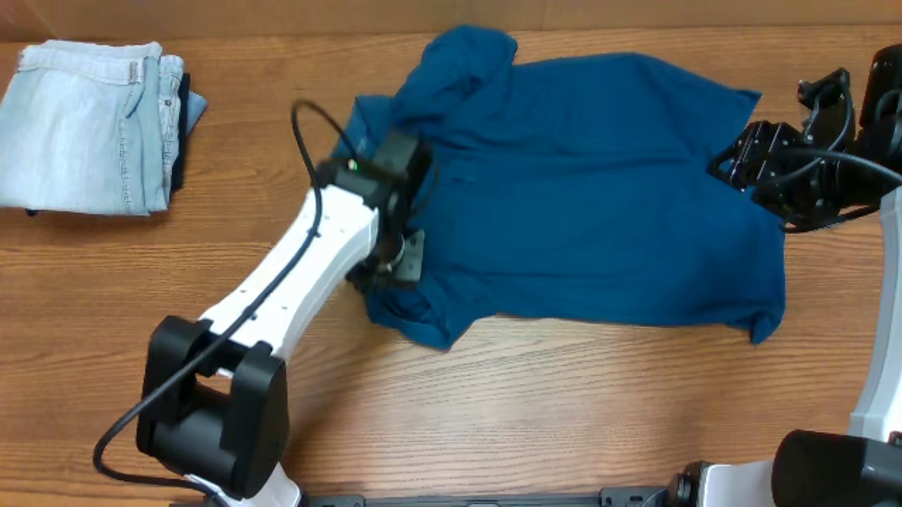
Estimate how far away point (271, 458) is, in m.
0.485
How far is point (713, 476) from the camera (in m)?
0.659
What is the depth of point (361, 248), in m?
0.570
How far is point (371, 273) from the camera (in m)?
0.746
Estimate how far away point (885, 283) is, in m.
0.452
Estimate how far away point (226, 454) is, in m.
0.447
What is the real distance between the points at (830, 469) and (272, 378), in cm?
37.1
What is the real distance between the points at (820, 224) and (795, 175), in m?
0.070
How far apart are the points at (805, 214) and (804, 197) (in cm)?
3.0
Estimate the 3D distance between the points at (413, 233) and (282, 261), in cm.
27.9
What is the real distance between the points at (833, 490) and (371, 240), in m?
0.394
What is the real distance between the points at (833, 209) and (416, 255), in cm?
43.2
